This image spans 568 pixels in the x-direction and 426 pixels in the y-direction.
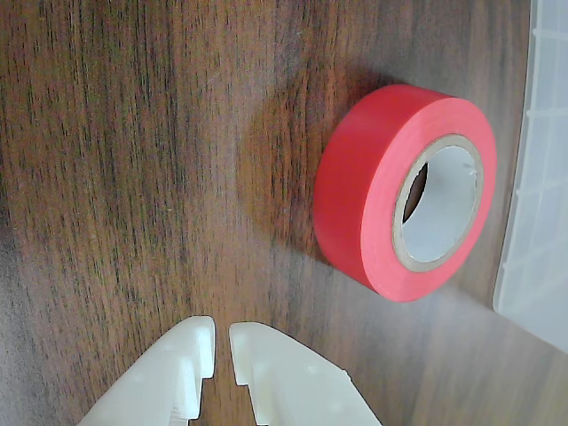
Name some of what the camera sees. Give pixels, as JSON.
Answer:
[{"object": "tape", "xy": [355, 177]}]

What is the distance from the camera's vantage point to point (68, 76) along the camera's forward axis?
0.393 ft

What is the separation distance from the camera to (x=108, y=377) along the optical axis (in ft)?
0.528

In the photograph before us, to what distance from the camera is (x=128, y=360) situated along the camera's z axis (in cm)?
16.2

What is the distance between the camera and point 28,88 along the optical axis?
4.48 inches
